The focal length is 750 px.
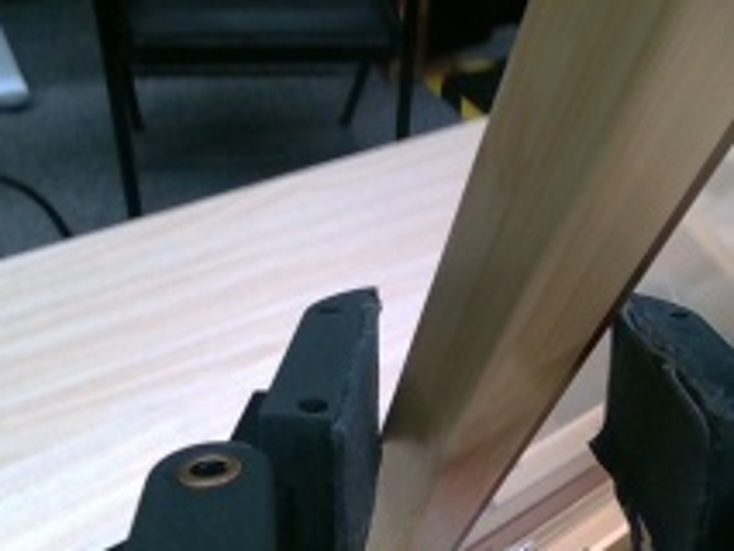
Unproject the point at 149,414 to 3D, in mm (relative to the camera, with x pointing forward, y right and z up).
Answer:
(325, -92, -60)

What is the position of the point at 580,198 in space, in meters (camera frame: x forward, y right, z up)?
(0.083, 0.024, 0.009)

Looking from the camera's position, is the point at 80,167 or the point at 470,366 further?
the point at 80,167

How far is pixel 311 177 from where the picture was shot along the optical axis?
459 millimetres

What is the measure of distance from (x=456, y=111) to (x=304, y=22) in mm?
725

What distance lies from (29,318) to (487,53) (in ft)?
5.36

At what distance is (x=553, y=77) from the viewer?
8.1 centimetres

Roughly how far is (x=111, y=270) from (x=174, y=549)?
343 mm

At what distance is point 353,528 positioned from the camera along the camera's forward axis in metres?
0.09

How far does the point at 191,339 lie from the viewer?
1.174ft

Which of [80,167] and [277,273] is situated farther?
[80,167]

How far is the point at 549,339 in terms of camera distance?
3.67 inches

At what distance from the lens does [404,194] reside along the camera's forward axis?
0.45 metres

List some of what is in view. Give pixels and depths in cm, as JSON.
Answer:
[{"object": "lid", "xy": [601, 129], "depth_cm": 7.7}]

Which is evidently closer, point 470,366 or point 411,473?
point 470,366

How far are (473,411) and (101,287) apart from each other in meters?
0.30

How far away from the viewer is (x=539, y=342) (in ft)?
0.33

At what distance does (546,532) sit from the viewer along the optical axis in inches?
8.56
